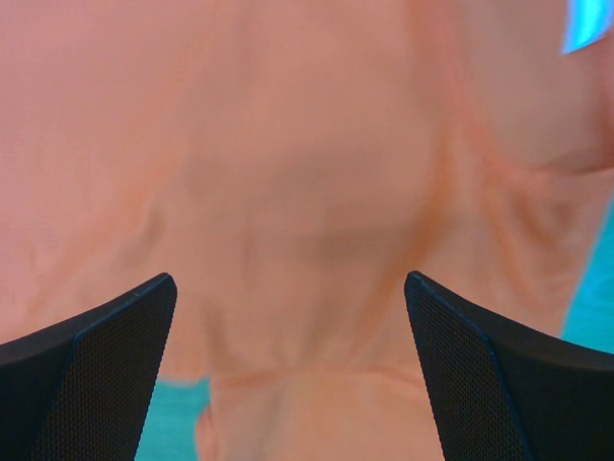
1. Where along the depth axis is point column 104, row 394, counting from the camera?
0.097 metres
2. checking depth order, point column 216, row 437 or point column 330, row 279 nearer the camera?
point column 330, row 279
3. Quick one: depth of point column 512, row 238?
0.213 metres
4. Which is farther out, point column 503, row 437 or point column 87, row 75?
point column 87, row 75
